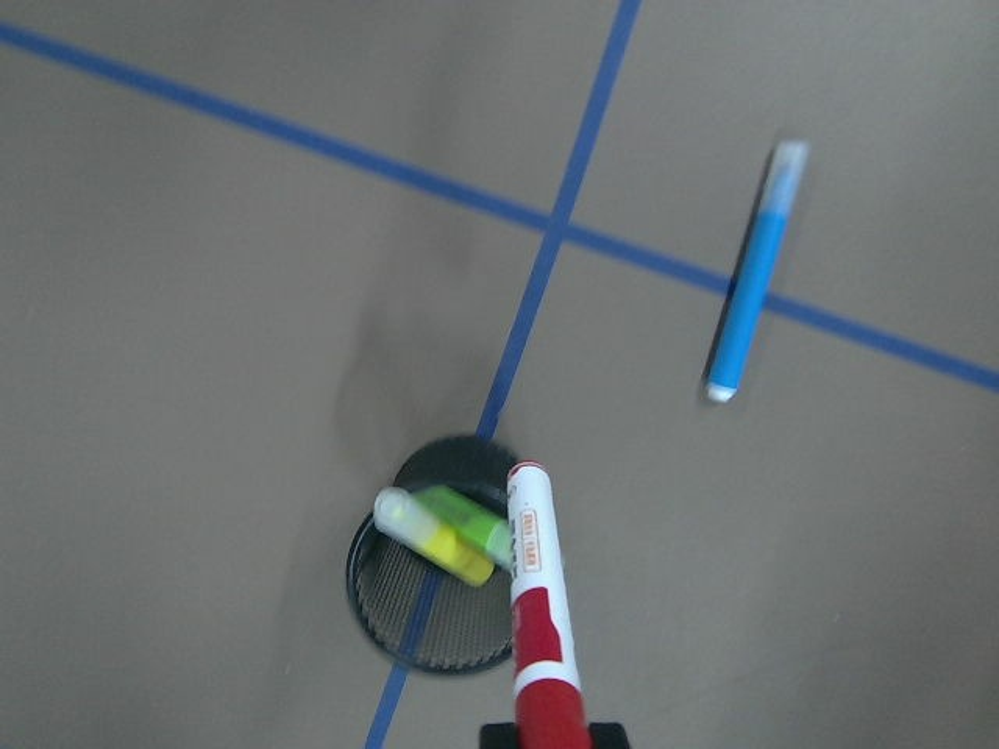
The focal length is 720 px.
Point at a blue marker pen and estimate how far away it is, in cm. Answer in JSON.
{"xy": [789, 159], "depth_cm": 37.0}
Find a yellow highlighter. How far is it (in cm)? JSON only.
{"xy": [403, 518], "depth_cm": 30.0}
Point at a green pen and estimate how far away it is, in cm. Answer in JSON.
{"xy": [479, 529], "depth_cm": 32.2}
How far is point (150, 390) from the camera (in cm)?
40.4
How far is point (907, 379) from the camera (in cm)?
39.5
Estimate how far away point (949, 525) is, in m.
0.407
